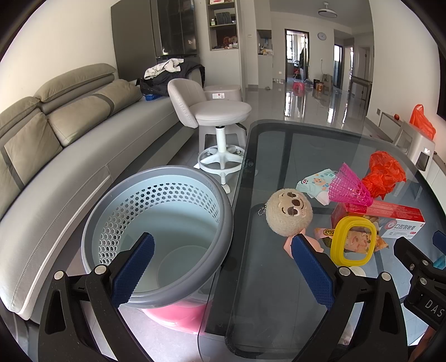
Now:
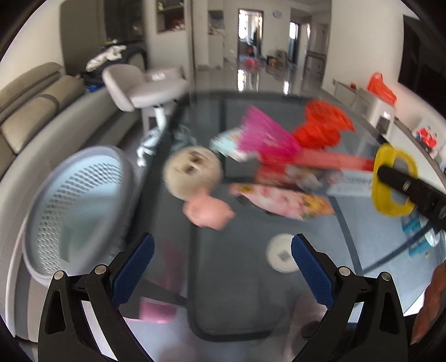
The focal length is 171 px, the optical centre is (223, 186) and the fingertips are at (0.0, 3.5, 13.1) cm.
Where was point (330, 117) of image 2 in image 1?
[390, 168]
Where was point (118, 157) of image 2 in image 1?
[211, 182]
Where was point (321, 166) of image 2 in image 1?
[383, 216]
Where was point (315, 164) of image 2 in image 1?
[380, 214]
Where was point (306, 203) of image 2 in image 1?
[369, 240]
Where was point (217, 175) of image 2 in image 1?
[311, 217]
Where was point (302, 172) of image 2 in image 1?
[371, 220]
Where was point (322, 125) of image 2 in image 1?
[383, 176]
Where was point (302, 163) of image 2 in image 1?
[371, 213]
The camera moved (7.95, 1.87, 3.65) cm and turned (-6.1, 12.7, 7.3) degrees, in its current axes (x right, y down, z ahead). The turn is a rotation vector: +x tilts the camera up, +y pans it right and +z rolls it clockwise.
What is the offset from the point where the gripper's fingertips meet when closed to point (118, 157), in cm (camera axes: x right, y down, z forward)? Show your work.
Same point in image 1: (211, 182)
Lens distortion: too large to triangulate
Estimated depth: about 22.0 cm
Right of the camera: about -15.6 cm
Down from the camera: about -4.5 cm
Offset = (right, down, depth) - fingertips = (-15.6, -4.5, 22.0) - (0.0, 3.5, 13.1) = (-15.6, -8.0, 8.9) cm
Between the fingers? no
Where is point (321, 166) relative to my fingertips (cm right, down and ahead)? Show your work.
Same point in image 1: (383, 216)
Lens distortion: too large to triangulate
Estimated depth: about 17.4 cm
Right of the camera: about 11.5 cm
Down from the camera: about -2.3 cm
Offset = (right, down, depth) - fingertips = (11.5, -2.3, 17.4) - (0.0, 3.5, 13.1) = (11.5, -5.8, 4.3) cm
Between the fingers? no
